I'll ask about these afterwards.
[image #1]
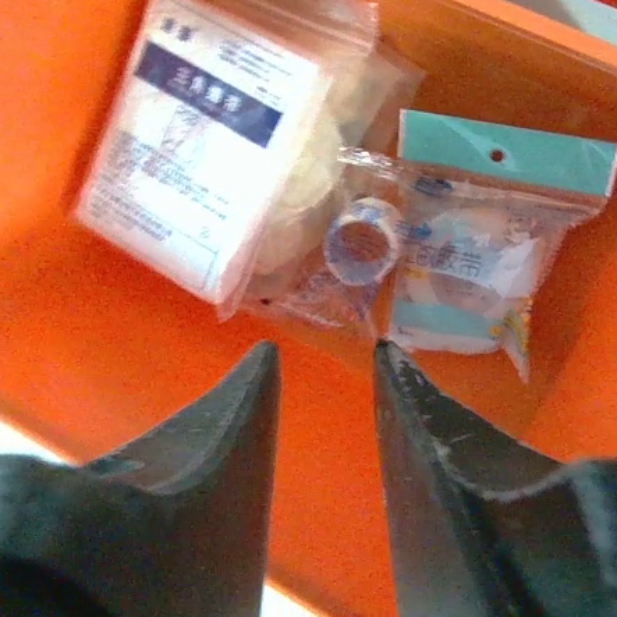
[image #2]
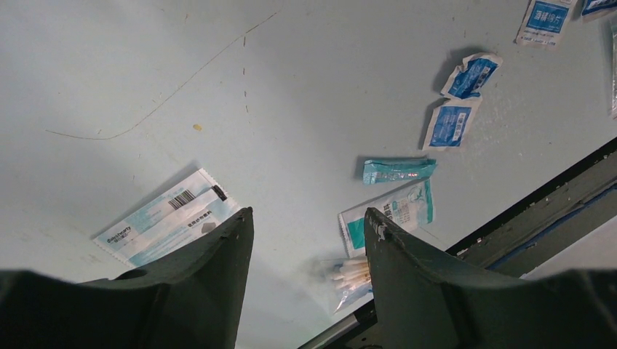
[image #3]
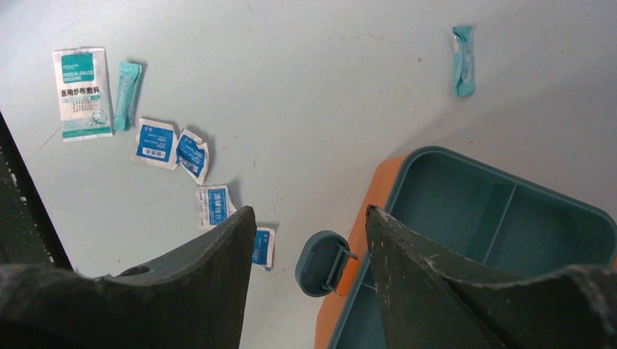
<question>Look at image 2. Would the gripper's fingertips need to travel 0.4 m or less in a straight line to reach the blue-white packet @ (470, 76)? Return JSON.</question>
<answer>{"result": true}</answer>
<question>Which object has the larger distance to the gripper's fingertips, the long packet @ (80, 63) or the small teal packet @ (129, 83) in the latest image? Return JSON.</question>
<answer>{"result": "long packet"}</answer>
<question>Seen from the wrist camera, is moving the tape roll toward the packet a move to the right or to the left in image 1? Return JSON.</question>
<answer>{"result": "left"}</answer>
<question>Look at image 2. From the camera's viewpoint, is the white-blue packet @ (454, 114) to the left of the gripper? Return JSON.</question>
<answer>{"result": false}</answer>
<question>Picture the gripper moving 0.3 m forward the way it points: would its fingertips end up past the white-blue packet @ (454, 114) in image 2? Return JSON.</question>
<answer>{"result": true}</answer>
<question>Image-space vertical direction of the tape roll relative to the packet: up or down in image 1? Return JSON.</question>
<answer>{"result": "down"}</answer>
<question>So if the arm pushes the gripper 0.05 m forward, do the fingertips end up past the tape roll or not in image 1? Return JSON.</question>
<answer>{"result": false}</answer>
